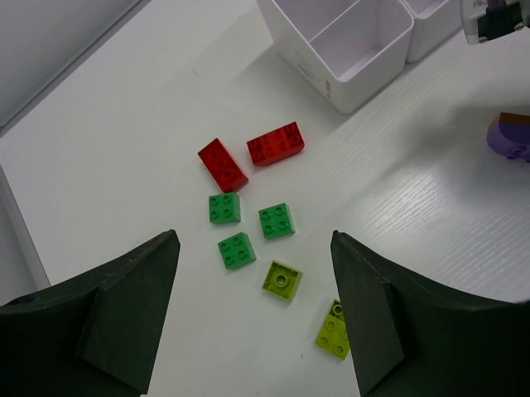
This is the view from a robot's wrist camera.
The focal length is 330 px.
Nearest to the fingers out of the purple lego near (508, 132) and the green brick near (282, 280)?
=> green brick
